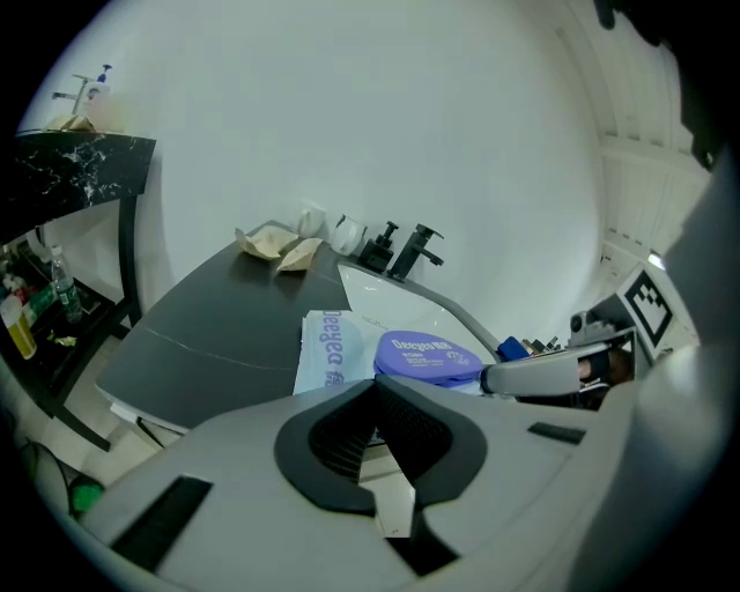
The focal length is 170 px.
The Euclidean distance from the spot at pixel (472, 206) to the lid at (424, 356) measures 63.3 centimetres.
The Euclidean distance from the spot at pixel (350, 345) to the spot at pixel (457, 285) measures 71.9 centimetres.
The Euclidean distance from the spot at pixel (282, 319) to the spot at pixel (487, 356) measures 48.5 centimetres.
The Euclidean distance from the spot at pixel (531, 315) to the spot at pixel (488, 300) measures 89.0 centimetres.
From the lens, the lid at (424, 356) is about 13.9 centimetres away.
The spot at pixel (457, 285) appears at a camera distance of 72.3 centimetres.
